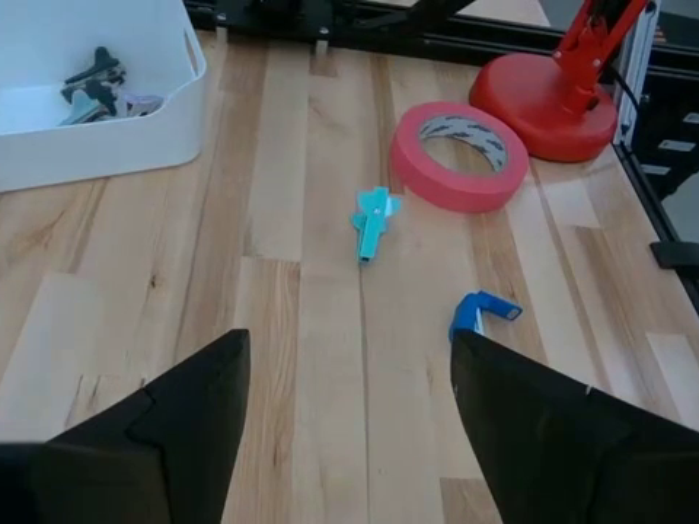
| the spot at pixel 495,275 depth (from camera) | 37.7cm. |
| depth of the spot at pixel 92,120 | 36.3cm. |
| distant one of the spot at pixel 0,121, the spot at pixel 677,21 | The spot at pixel 677,21. |
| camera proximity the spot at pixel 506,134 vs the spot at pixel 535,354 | The spot at pixel 535,354. |
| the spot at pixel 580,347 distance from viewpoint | 35.4cm. |
